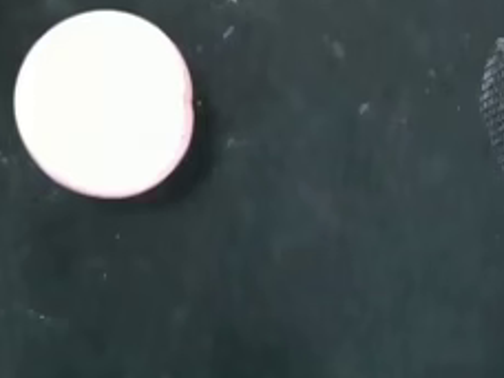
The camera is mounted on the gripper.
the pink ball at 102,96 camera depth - 25 centimetres
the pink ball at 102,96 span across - 6 centimetres
